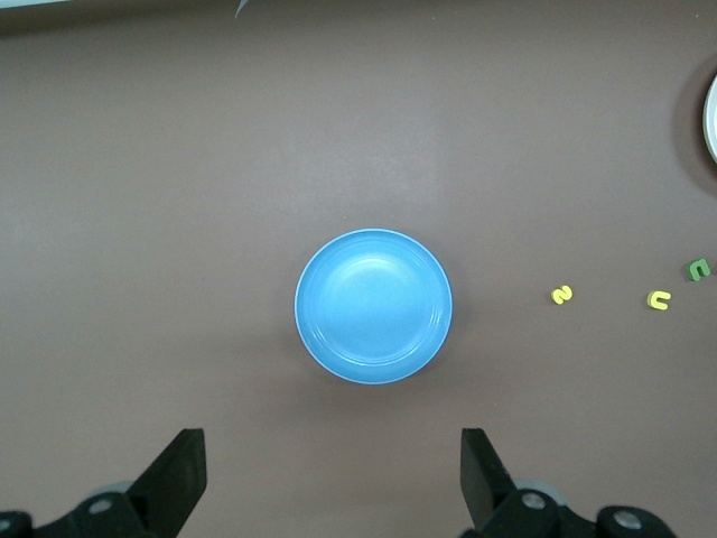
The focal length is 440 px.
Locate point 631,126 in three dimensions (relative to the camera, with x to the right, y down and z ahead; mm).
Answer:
(344, -189, 550)

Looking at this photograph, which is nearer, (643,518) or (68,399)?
(643,518)

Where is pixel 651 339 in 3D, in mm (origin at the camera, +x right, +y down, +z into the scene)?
(385, 87, 572)

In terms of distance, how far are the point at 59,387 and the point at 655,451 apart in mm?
811

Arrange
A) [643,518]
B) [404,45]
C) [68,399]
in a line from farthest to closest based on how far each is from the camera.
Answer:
[68,399] → [404,45] → [643,518]

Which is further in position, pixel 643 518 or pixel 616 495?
pixel 616 495

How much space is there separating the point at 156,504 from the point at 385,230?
0.445 meters

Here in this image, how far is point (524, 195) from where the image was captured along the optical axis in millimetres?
557

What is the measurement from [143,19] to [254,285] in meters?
0.361

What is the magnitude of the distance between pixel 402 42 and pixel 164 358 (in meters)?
0.513

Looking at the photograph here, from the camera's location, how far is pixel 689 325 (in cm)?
57.1

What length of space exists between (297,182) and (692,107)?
0.512 meters

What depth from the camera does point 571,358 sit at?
0.574m

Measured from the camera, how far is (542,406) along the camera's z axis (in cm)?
57.9

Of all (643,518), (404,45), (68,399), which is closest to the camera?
(643,518)

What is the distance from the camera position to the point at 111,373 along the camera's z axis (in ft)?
1.895

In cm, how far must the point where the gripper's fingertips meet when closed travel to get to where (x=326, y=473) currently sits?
47.4

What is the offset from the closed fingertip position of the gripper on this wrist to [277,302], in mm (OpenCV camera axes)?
(-101, -25, 405)

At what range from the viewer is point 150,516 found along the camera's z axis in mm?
113

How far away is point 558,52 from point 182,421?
27.05 inches

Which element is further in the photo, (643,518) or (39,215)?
(39,215)

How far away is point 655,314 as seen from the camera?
1.868ft

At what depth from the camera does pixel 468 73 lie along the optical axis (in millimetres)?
545

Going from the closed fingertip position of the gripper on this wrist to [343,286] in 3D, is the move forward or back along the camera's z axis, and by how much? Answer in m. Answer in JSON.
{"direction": "forward", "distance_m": 0.397}

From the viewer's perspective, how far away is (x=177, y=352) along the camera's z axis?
0.575 metres

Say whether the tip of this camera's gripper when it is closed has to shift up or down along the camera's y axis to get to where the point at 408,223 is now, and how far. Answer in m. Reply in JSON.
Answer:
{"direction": "up", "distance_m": 0.127}

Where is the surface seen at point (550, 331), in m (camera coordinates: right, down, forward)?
(0.249, 0.076, 0.571)
